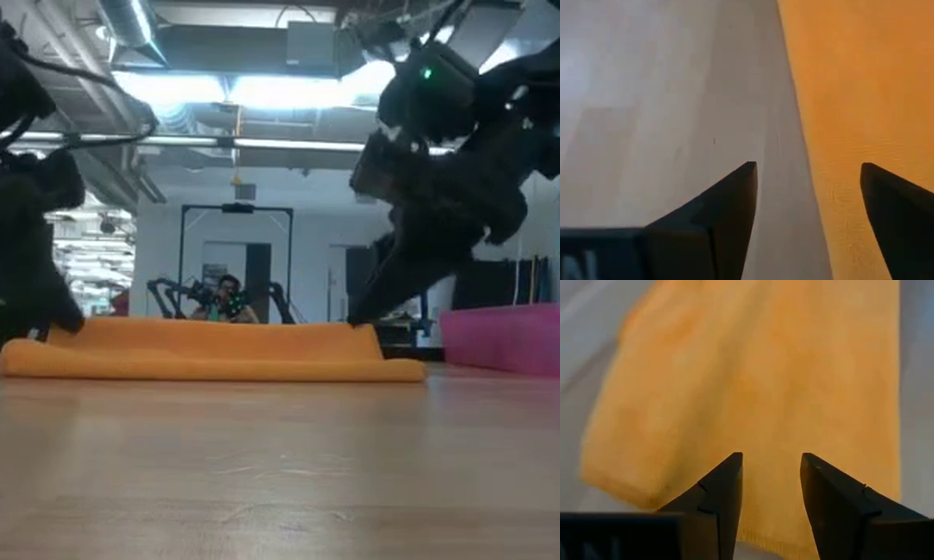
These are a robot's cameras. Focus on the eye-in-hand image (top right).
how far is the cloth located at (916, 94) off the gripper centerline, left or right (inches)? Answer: 2.9 in right
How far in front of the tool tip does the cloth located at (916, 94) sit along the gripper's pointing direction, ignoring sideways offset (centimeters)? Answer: Roughly 6.9 cm
